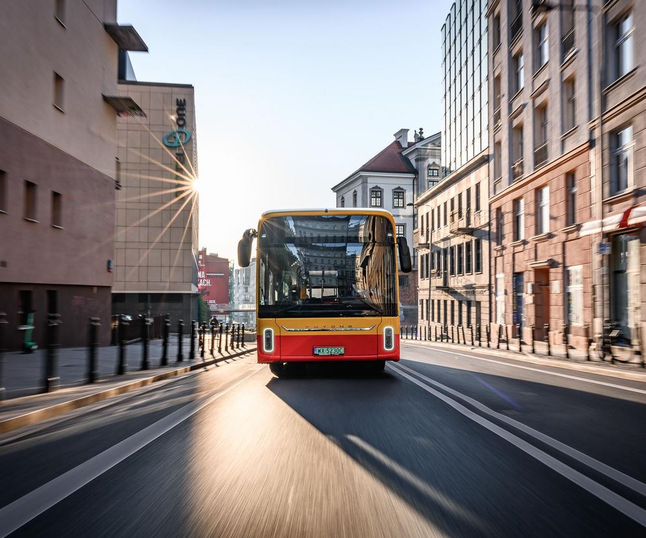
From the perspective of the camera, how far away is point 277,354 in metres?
10.6

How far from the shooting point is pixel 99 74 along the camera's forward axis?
24.0 meters

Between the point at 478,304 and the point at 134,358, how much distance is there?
24086mm

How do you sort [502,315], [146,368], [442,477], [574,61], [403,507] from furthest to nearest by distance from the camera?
[502,315] → [574,61] → [146,368] → [442,477] → [403,507]

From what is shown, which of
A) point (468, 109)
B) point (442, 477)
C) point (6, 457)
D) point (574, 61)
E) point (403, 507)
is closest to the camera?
point (403, 507)

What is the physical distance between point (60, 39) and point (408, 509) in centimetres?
2135

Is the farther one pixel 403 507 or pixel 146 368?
pixel 146 368

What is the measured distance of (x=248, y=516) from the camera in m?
3.35

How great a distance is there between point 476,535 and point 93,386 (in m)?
7.50

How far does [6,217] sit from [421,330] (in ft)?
126

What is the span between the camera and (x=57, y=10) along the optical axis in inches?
813

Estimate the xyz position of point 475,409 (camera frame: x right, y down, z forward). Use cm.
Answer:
(177, 163, 711)

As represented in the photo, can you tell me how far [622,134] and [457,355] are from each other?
8311 millimetres

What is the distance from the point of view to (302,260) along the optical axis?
11000 millimetres

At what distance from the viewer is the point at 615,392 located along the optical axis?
29.6 feet

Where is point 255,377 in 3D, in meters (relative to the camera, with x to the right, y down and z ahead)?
(-1.26, 2.05, 11.49)

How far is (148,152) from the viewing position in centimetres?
4769

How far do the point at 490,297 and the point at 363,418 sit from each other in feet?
90.7

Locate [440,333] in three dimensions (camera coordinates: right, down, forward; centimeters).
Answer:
(798, 433, 4134)

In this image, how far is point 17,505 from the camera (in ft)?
11.7

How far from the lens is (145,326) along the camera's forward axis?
13.3 metres

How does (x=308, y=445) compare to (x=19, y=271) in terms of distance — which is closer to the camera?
(x=308, y=445)

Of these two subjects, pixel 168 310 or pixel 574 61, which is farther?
pixel 168 310
